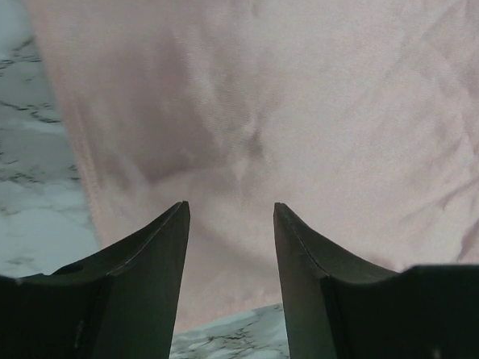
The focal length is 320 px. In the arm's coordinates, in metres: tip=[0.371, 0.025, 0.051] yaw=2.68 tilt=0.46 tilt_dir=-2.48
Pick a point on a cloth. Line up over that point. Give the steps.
Cloth: at (332, 95)
Spot straight below the gripper: (218, 177)
Error right in the picture: about 0.063 m
Error up in the picture: about 0.044 m
Picture right, in the arm's axes = (cos(yaw), sin(yaw)) = (cos(2.68), sin(2.68)) = (-0.895, 0.445)
Picture up, in the arm's axes = (-sin(yaw), cos(yaw)) = (-0.445, -0.895)
Move = error right * picture right + error up * picture up = 0.063 * (-0.895, 0.445) + 0.044 * (-0.445, -0.895) = (-0.076, -0.011) m
Target = tip + move = (0.371, 0.025) + (-0.076, -0.011) = (0.295, 0.014) m
Length of the move = sqrt((-0.076)^2 + (-0.011)^2) = 0.077 m
Already lined up (within 0.02 m)? 0.077 >= 0.02, so no
